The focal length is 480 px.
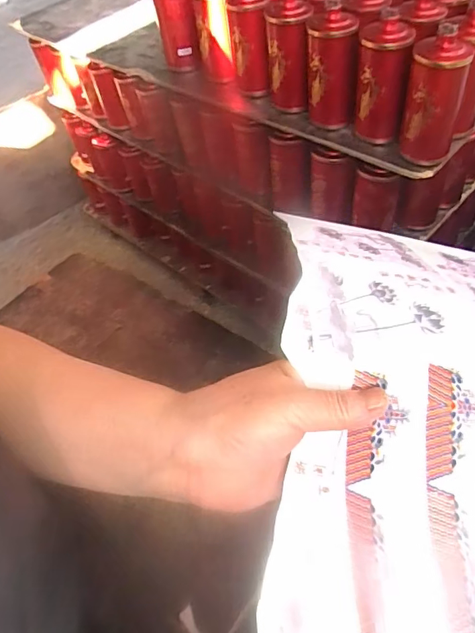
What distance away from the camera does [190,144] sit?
126.0 centimetres

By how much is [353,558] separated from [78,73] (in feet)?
4.908

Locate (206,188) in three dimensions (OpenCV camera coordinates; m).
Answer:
(-0.085, -0.356, 1.339)

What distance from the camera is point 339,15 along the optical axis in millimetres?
774

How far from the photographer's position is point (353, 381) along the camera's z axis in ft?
0.951

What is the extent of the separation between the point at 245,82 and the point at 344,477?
39.07 inches

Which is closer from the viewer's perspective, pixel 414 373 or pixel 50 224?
pixel 414 373

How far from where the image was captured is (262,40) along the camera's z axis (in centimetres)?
92.8

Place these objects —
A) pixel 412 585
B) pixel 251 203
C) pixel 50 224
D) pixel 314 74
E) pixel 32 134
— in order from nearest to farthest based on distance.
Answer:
pixel 412 585
pixel 314 74
pixel 251 203
pixel 32 134
pixel 50 224

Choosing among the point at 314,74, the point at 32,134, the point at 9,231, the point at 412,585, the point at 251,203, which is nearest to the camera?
the point at 412,585

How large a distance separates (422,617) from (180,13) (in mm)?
1129

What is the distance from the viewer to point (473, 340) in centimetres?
29.9

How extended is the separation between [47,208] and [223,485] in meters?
2.060

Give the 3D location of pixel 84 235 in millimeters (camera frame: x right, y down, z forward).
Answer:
(-642, -347, 2085)

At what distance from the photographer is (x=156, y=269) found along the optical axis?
1.917m

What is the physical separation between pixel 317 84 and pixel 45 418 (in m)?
0.779

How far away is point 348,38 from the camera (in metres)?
0.787

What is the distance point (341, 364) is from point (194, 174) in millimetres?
1144

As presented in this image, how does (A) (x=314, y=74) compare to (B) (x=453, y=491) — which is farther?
(A) (x=314, y=74)

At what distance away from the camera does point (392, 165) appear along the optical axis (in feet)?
2.654

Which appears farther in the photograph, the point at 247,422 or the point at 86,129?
the point at 86,129

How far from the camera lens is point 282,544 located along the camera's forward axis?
0.287 meters

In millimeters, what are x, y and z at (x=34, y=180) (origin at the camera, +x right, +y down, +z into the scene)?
(-806, -549, 1980)
